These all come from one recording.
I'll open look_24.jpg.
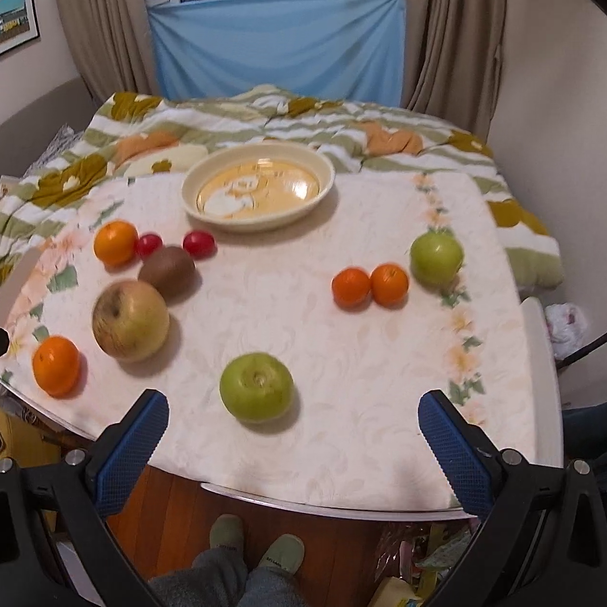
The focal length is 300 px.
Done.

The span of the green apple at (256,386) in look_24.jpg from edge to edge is 49 mm.
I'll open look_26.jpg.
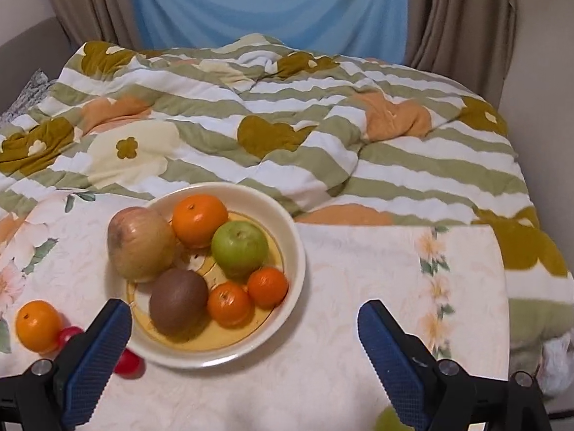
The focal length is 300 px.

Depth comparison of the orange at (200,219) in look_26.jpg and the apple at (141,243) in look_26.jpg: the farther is the orange.
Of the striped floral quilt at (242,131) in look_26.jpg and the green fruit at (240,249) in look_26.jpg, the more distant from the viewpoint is the striped floral quilt.
